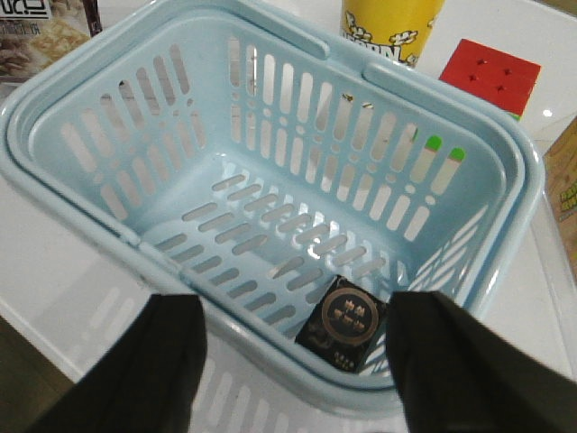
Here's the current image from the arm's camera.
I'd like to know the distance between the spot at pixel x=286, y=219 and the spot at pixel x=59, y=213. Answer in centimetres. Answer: 24.3 centimetres
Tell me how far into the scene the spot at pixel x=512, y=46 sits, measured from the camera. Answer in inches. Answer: 25.0 inches
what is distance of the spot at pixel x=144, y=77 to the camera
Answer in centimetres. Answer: 36.5 centimetres
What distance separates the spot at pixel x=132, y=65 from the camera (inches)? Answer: 13.4 inches
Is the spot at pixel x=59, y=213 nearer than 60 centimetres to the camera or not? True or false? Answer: true
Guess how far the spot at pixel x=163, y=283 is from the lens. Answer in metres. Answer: 0.230 metres
